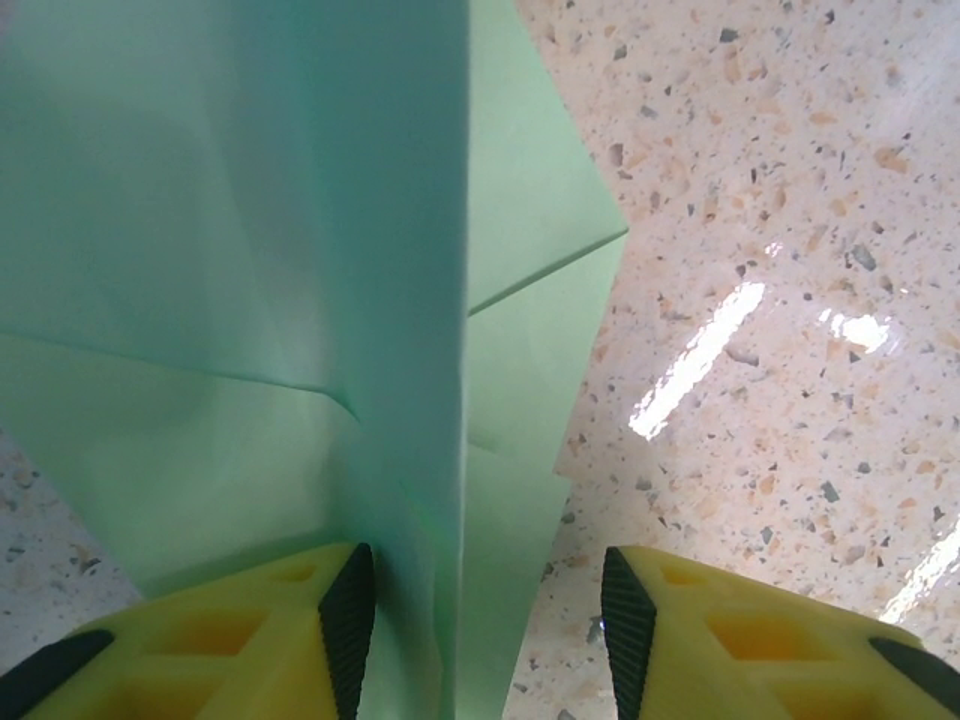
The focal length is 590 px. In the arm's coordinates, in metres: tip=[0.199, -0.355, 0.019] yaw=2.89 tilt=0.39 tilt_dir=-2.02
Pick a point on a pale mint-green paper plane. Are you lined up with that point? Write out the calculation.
Pale mint-green paper plane: at (311, 246)
Where the gripper would land: (485, 556)
Gap right in the picture ≈ -0.028 m
Gap up in the picture ≈ 0.052 m
Picture right, in the arm's axes = (cos(yaw), sin(yaw)) = (cos(2.89), sin(2.89)) = (-0.969, 0.249)
Picture up, in the arm's axes = (-sin(yaw), cos(yaw)) = (-0.249, -0.969)
Move = gap right × picture right + gap up × picture up = -0.028 × (-0.969, 0.249) + 0.052 × (-0.249, -0.969) = (0.014, -0.057) m
New position = tip + move = (0.199, -0.355) + (0.014, -0.057) = (0.213, -0.412) m
Length of the move = √(0.014² + (-0.057)²) = 0.059 m
Lined up (within 0.02 m)? 0.059 ≥ 0.02, so no
